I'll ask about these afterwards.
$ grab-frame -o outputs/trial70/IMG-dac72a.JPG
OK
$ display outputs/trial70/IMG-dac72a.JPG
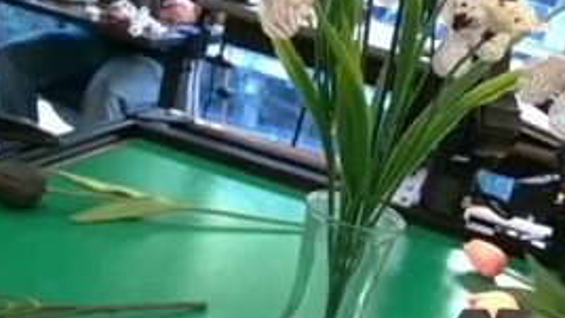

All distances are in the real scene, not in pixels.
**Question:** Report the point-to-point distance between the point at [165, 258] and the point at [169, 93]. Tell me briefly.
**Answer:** I get 2.03 m.

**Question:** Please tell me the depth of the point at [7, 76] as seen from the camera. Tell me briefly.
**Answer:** That's 2.56 m.

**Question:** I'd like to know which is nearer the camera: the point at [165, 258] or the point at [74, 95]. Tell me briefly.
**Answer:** That's the point at [165, 258].

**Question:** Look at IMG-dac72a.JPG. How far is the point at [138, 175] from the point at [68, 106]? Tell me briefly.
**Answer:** Approximately 2.03 m.

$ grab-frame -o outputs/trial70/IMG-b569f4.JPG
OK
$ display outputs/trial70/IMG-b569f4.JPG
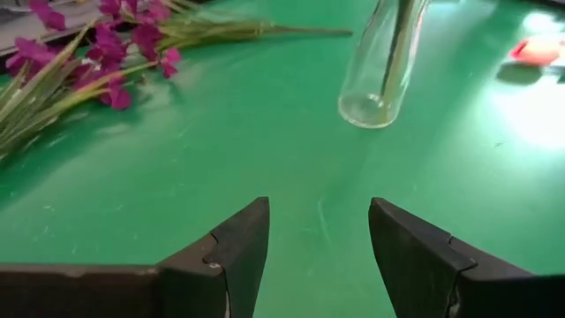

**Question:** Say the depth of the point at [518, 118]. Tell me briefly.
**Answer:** 0.31 m, roughly.

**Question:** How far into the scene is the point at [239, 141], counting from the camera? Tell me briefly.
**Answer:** About 0.27 m from the camera.

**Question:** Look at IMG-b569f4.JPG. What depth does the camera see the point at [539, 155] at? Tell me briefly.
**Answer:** The depth is 0.27 m.

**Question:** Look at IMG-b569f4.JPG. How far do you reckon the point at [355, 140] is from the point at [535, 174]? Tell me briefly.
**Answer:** That's roughly 0.16 m.

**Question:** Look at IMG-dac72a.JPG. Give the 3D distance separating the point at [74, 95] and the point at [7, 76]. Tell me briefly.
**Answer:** Close to 0.21 m.

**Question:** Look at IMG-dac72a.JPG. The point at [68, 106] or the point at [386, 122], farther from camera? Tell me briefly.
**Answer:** It would be the point at [68, 106].

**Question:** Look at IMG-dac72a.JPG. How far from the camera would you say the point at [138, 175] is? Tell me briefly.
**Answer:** It's 0.73 m away.

